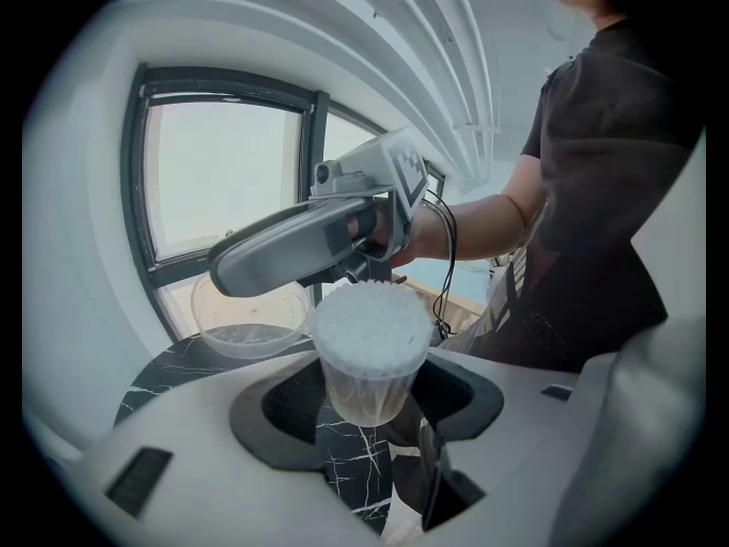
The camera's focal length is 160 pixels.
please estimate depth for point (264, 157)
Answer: ~25.2 inches
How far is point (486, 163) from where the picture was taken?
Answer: ~69.5 inches
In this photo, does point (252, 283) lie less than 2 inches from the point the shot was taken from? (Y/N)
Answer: N
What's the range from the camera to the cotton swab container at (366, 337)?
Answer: ~2.4 inches
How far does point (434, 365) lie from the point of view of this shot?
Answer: ~2.6 inches
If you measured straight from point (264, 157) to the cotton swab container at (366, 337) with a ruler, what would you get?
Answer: ~39.0 inches
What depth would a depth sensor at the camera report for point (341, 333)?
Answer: ~2.5 inches
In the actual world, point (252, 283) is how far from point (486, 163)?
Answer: ~116.8 inches
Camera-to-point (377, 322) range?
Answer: ~2.6 inches
